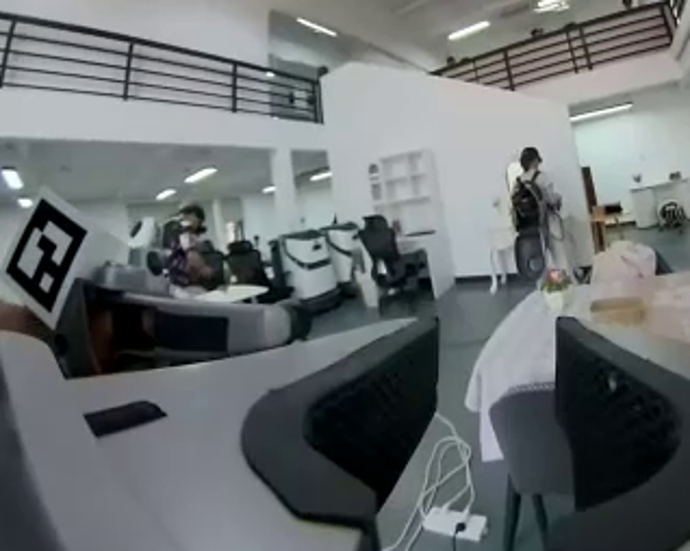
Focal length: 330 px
What depth does the camera see the spot at (632, 189) at? No need to be exact. Answer in a sentence. -> I'd say 3.9 meters.
What distance is the spot at (445, 293) from the camera at? No need to be exact. Tell me briefly. -> About 4.0 meters.
Work out whether the spot at (482, 35) or the spot at (215, 3) is the more distant one. Answer in a sentence. -> The spot at (482, 35) sits farther back.
